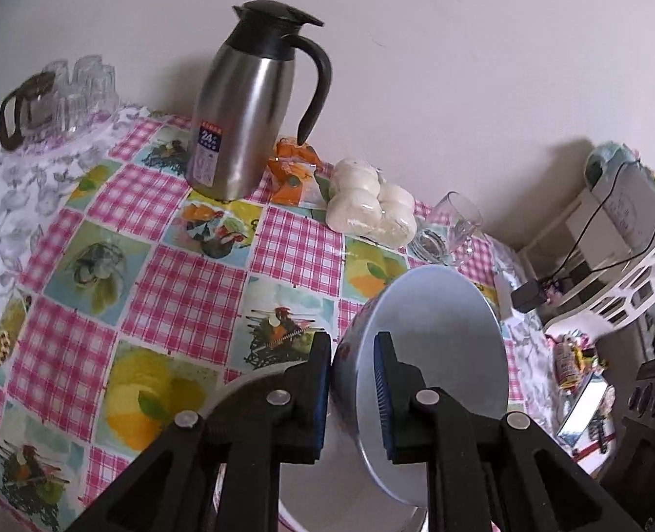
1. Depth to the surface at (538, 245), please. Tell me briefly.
72.1 centimetres, roughly.
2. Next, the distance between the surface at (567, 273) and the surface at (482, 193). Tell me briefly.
Best guess: 58.3 centimetres.
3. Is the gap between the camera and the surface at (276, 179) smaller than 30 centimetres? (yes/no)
no
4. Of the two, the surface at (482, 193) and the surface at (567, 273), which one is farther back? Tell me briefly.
The surface at (567, 273), by depth.
